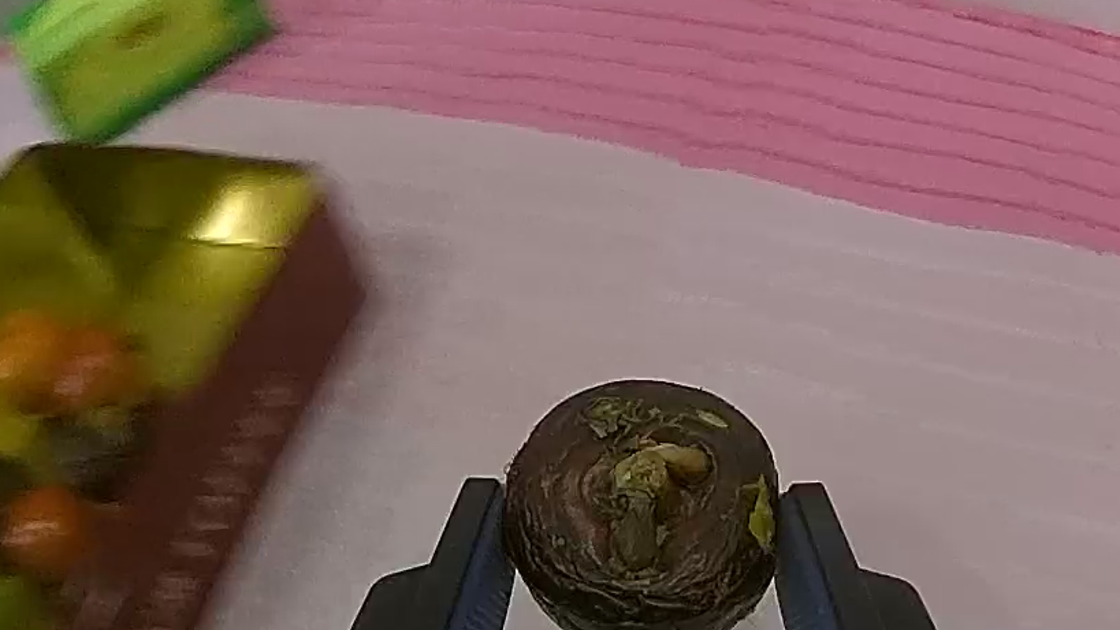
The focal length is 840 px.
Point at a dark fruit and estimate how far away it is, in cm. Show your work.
Pixel: (639, 491)
Edges: (505, 512), (773, 526)
Apparent size = sqrt((773 - 505)**2 + (526 - 512)**2) = 268 px
True size ~ 3.6 cm
Distance from the camera = focal length * true size / apparent size = 840 * 3.6 / 268 = 11.3 cm
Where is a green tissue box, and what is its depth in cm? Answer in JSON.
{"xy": [138, 28], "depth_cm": 34.3}
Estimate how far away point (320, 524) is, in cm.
21.4
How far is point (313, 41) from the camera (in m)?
0.396
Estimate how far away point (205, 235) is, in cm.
29.0
